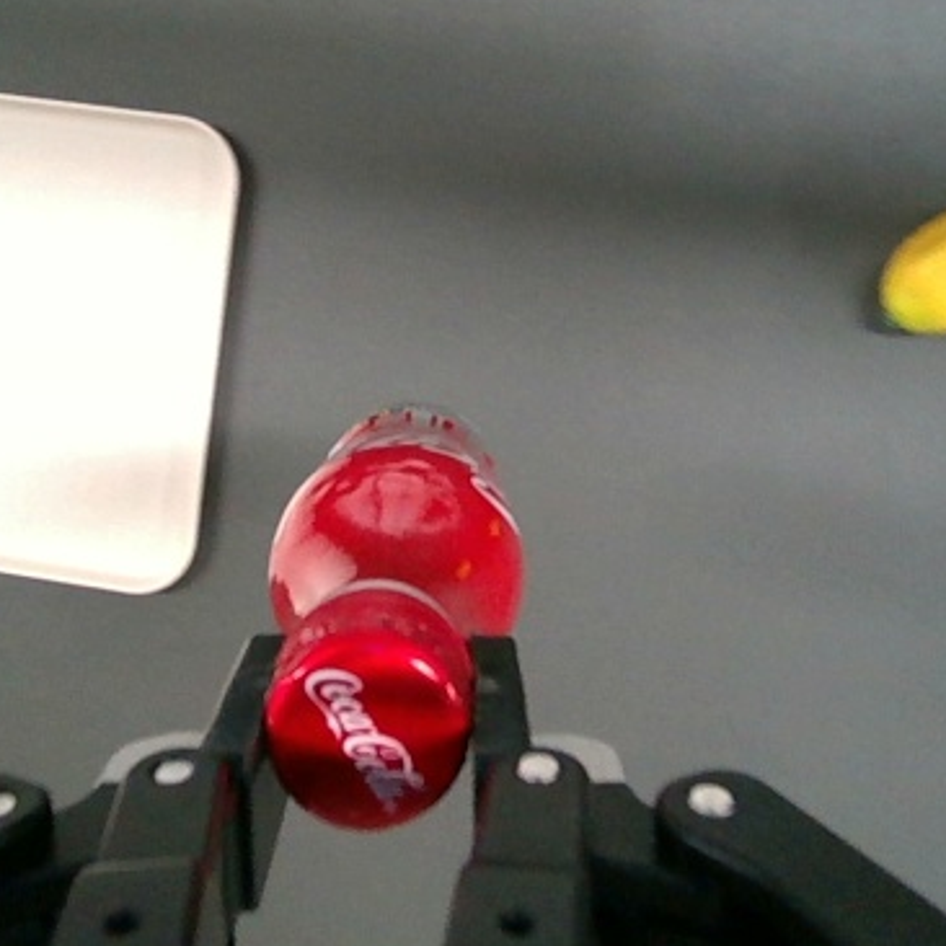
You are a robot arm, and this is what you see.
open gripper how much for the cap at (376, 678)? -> The cap at (376, 678): about 1.0 inches.
